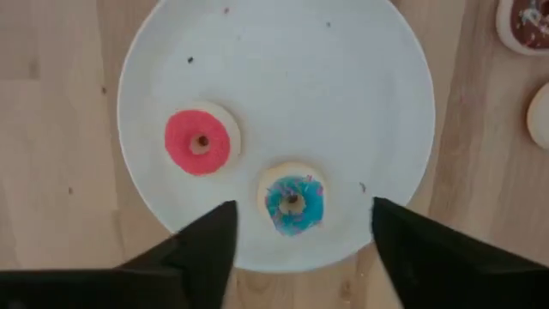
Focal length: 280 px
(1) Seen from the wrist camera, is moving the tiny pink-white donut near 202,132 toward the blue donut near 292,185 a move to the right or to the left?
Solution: right
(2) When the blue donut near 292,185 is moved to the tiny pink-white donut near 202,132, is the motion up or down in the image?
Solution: up
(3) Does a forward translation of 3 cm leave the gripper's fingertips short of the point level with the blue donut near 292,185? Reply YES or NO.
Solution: YES
